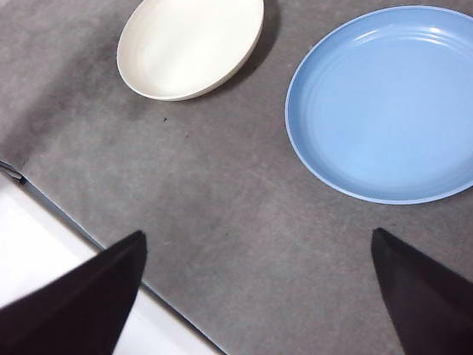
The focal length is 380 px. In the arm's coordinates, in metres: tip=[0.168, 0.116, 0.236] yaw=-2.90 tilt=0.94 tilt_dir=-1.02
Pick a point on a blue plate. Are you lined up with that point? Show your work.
Blue plate: at (405, 102)
Going straight down, the gripper lands at: (363, 316)
Error right in the image ≈ 0.062 m
Error up in the image ≈ 0.179 m
Image right, in the arm's axes = (cos(yaw), sin(yaw)) = (cos(-2.90), sin(-2.90)) = (-0.971, -0.239)
Image up, in the arm's axes = (-sin(yaw), cos(yaw)) = (0.239, -0.971)
Move = error right × image right + error up × image up = 0.062 × (-0.971, -0.239) + 0.179 × (0.239, -0.971) = (-0.017, -0.189) m
New position = tip + move = (0.168, 0.116) + (-0.017, -0.189) = (0.151, -0.073) m
Distance to move = √((-0.017)² + (-0.189)²) = 0.190 m
Lined up (within 0.02 m)? 0.190 ≥ 0.02, so no
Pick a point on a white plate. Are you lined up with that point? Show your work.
White plate: at (191, 30)
Going straight down, the gripper lands at: (363, 316)
Error right in the image ≈ -0.174 m
Error up in the image ≈ 0.345 m
Image right, in the arm's axes = (cos(yaw), sin(yaw)) = (cos(-2.90), sin(-2.90)) = (-0.971, -0.239)
Image up, in the arm's axes = (-sin(yaw), cos(yaw)) = (0.239, -0.971)
Move = error right × image right + error up × image up = -0.174 × (-0.971, -0.239) + 0.345 × (0.239, -0.971) = (0.251, -0.293) m
New position = tip + move = (0.168, 0.116) + (0.251, -0.293) = (0.419, -0.177) m
Distance to move = √(0.251² + (-0.293)²) = 0.386 m
Lined up (within 0.02 m)? 0.386 ≥ 0.02, so no
